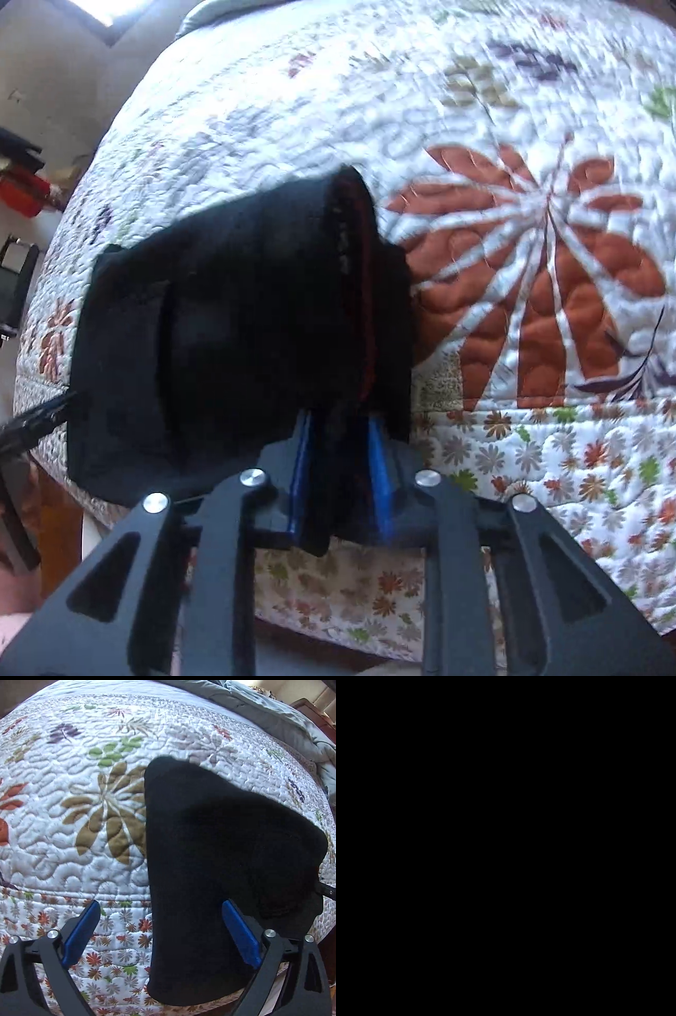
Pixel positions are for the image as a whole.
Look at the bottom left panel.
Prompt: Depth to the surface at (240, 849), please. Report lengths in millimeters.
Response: 140 millimeters

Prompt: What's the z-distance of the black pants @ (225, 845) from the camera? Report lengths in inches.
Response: 5.4 inches

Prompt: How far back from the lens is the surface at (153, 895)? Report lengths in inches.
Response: 5.4 inches

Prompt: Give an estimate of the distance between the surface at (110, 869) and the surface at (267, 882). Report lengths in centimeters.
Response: 15.6 centimeters

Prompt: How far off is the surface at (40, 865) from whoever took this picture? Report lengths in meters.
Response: 0.113 meters

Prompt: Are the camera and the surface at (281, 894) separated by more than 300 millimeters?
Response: nope

